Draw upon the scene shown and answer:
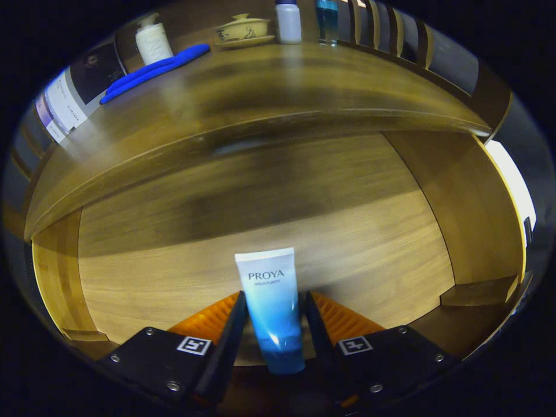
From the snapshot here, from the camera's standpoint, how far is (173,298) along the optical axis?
0.135m

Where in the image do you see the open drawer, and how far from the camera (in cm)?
(259,244), 15.6 cm

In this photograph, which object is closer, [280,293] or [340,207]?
[280,293]

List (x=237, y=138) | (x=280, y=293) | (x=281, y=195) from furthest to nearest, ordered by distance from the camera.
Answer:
(x=281, y=195) → (x=280, y=293) → (x=237, y=138)

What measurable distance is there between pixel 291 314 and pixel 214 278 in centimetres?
7.5

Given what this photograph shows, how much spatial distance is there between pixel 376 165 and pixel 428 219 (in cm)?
8.5

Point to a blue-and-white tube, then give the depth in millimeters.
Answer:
[270, 309], 104 millimeters

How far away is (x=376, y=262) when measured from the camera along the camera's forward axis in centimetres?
13.9

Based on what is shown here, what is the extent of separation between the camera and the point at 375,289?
0.130 meters

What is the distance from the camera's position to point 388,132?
178 millimetres

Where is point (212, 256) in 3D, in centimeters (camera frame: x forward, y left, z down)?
(15.2, 5.6, 4.8)

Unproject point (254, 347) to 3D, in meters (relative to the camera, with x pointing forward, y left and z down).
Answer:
(0.111, 0.019, 0.127)

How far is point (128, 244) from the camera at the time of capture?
0.532ft

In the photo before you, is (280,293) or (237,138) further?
(280,293)

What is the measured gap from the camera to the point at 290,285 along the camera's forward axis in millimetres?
110

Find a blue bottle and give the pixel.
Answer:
[327, 21]

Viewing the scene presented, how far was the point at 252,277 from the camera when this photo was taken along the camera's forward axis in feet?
0.358

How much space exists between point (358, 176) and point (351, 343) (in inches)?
6.32

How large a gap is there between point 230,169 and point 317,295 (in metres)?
0.156

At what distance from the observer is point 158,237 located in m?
0.162

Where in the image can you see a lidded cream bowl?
[243, 30]

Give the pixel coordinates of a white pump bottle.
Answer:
(153,41)

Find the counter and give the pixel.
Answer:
(259, 98)
